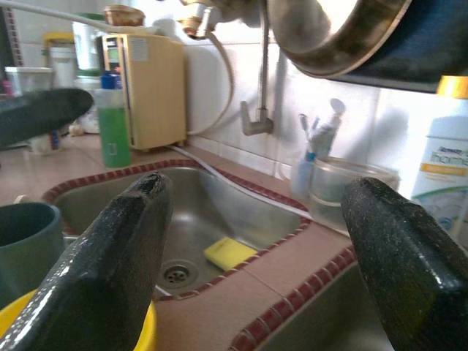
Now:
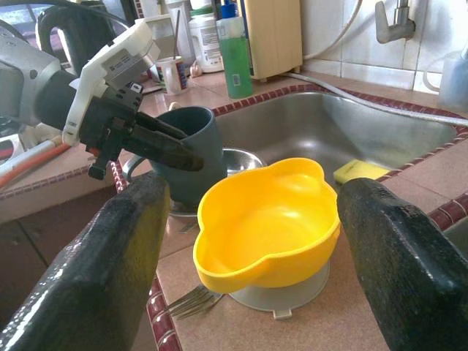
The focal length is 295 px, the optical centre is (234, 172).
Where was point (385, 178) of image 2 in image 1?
[232, 273]
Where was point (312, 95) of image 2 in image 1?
[190, 170]
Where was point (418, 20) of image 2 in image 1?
[275, 121]
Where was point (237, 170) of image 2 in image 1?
hidden
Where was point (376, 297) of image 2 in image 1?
on the gripper
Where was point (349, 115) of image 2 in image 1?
[221, 193]
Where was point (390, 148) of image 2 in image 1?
[255, 228]
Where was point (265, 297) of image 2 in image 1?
out of view
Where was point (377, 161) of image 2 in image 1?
[246, 239]
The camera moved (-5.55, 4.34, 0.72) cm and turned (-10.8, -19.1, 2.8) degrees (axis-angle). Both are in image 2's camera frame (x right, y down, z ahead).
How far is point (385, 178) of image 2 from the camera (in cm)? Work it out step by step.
In image 1: (232, 273)
Lens distortion: small
With the camera's turn undone = (232, 273) rotated by (10.8, 19.1, -2.8) degrees = (336, 215)
Disparity in x = 336 - 385 = -49 px
Pixels from centre = 336 - 234 = 102 px
Depth = (focal length * move right - pixels from centre * move ahead) / disparity = (295 * (-5.55) - 102 * 0.72) / (-49) = (-1637.25 - 73.44) / (-49) = -1710.69 / (-49) = 34.9 cm
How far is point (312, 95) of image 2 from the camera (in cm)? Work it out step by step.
In image 1: (190, 170)
Lens distortion: small
With the camera's turn undone = (190, 170) rotated by (10.8, 19.1, -2.8) degrees = (288, 113)
Disparity in x = 288 - 312 = -24 px
Pixels from centre = 288 - 234 = 54 px
Depth = (focal length * move right - pixels from centre * move ahead) / disparity = (295 * (-5.55) - 54 * 0.72) / (-24) = (-1637.25 - 38.88) / (-24) = -1676.13 / (-24) = 69.8 cm
